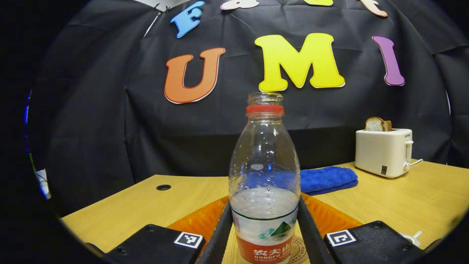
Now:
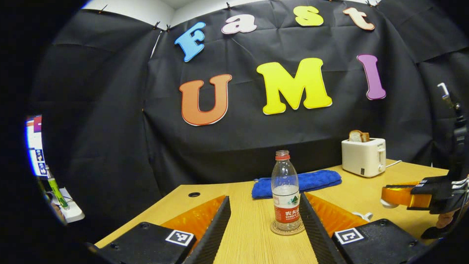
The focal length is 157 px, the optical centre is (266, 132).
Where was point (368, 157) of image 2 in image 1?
[393, 151]
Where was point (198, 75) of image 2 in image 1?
[188, 50]
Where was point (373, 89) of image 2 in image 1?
[392, 74]
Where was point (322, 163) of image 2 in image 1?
[330, 159]
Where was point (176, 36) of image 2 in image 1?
[173, 15]
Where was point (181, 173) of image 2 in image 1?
[158, 160]
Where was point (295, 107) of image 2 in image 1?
[300, 85]
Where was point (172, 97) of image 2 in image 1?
[157, 73]
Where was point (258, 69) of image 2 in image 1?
[256, 41]
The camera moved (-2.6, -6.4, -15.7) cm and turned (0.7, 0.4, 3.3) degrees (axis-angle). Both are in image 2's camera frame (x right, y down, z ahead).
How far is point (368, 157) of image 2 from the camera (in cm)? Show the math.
Match in image 1: (393, 151)
Lens distortion: too large to triangulate
Depth by eye ≈ 48.7 cm
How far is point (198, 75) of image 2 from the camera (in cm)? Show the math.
Match in image 1: (188, 50)
Lens distortion: too large to triangulate
Depth by eye ≈ 73.5 cm
